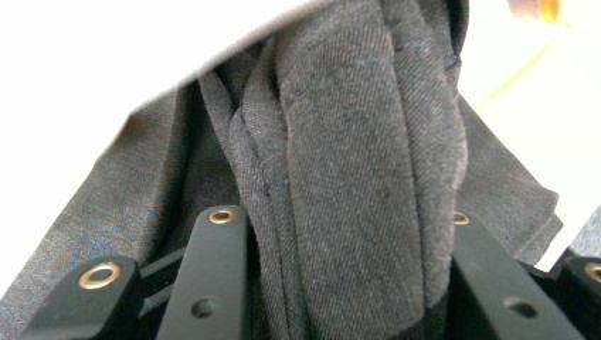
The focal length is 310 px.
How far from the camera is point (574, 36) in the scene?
0.243 meters

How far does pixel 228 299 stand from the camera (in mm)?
56

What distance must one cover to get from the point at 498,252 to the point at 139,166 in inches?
4.68

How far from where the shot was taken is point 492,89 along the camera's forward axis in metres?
0.224

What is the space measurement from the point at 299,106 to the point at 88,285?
54 mm

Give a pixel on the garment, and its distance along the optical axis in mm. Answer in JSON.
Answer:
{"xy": [367, 155], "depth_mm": 54}

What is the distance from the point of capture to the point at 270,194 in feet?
0.229

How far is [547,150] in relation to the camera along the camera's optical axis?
8.57 inches

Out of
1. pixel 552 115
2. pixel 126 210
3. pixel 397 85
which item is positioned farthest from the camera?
pixel 552 115

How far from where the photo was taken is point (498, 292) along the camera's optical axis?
0.055 meters

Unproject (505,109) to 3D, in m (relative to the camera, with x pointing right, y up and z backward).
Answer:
(0.148, 0.044, -0.221)

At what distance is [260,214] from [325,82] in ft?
0.105

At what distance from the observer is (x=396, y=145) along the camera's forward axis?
0.054 m

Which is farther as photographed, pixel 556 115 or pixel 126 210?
pixel 556 115

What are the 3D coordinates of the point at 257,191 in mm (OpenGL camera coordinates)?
(-10, -5, -70)

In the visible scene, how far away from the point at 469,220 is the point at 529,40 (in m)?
0.238

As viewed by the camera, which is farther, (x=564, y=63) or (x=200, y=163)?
(x=564, y=63)

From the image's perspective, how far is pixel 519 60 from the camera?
0.232 m
